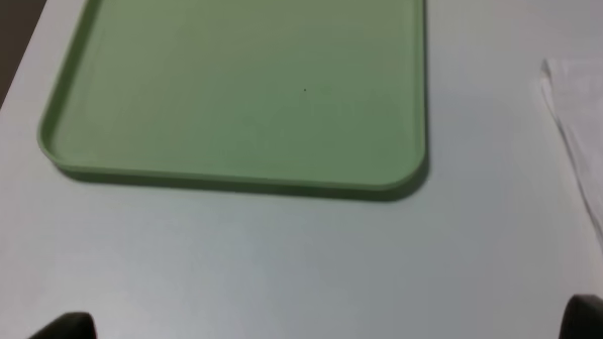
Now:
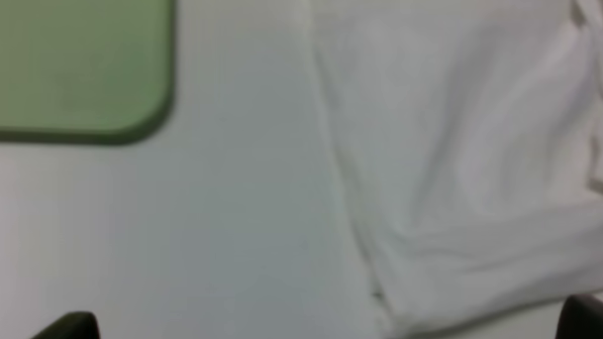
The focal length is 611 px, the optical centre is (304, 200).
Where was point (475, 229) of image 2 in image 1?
out of view
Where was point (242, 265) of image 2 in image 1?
[473, 304]
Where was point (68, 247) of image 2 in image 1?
[328, 281]
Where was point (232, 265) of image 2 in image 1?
[464, 303]
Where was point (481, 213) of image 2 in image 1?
out of view
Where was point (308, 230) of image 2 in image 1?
[534, 277]
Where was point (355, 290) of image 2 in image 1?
hidden
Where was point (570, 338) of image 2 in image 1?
on the gripper
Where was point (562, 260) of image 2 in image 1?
out of view
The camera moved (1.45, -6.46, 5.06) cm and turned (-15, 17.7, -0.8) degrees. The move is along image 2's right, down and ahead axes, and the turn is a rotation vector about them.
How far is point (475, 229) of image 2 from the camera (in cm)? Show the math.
Same point in image 1: out of view, so can't triangulate
Estimated depth ≈ 34.6 cm
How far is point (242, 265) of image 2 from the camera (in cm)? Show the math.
Same point in image 1: (473, 304)
Lens distortion: small
With the camera's turn undone = (473, 304) rotated by (15, -17.7, 0.8) degrees = (278, 142)
Disparity in y = 142 − 265 = -123 px
Pixels from centre = 142 − 200 = -58 px
Depth = (focal length × move down − pixels from centre × move ahead) / disparity = (611 × (-6.46) − (-58) × 5.06) / (-123) = (-3947.06 − (-293.48)) / (-123) = -3653.58 / (-123) = 29.7 cm
